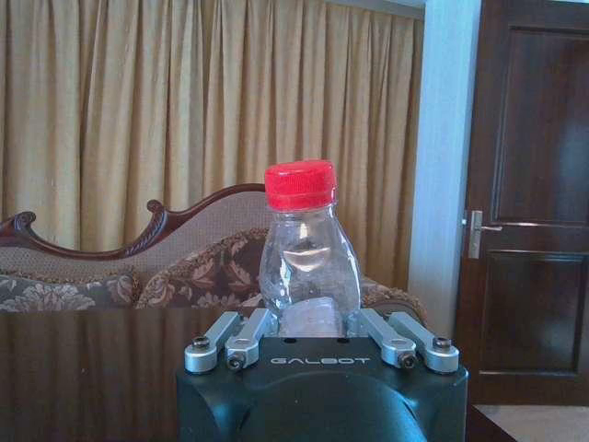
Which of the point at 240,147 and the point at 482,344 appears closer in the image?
the point at 482,344

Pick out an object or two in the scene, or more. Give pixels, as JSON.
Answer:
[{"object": "bottle", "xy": [308, 259]}]

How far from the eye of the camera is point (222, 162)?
239.4cm

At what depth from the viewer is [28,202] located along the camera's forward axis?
2.122 metres

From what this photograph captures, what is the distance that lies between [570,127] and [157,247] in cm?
213.3

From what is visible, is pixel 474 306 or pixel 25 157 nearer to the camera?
pixel 474 306

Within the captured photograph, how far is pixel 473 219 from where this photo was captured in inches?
69.99

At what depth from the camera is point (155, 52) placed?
2.213 m

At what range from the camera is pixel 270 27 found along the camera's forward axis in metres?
2.402

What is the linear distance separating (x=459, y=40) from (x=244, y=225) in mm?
1509

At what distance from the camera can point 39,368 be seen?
0.444m

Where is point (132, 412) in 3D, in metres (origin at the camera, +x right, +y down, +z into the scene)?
(-0.164, 0.197, 0.373)

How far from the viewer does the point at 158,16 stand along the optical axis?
7.230 feet

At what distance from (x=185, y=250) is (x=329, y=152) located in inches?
51.09

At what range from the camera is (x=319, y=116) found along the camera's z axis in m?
2.515

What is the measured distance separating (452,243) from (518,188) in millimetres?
416

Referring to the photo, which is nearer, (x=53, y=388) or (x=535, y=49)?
(x=53, y=388)

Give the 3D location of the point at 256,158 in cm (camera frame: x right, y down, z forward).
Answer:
(-23.3, -44.0, 246.3)
